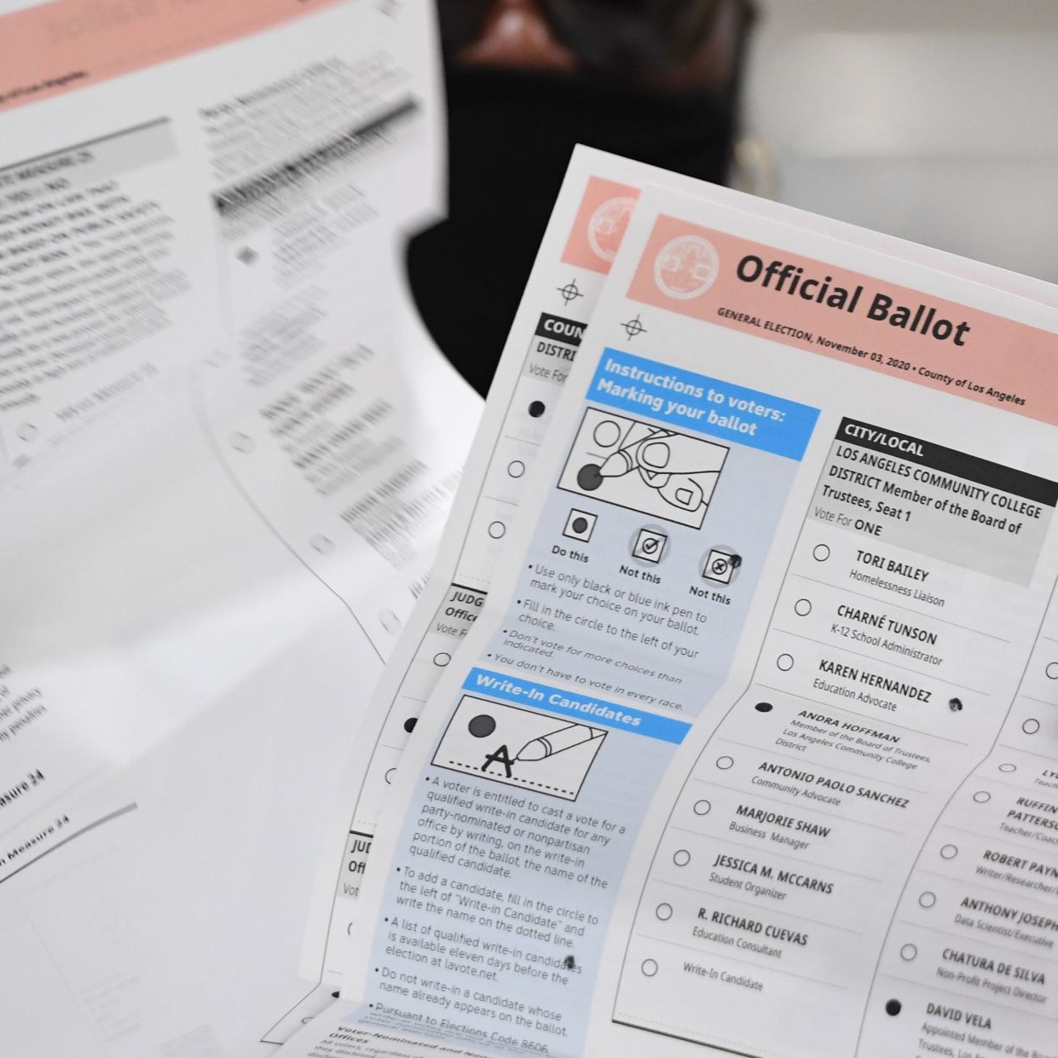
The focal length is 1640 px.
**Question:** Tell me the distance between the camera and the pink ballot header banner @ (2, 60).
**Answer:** Approximately 0.353 m.

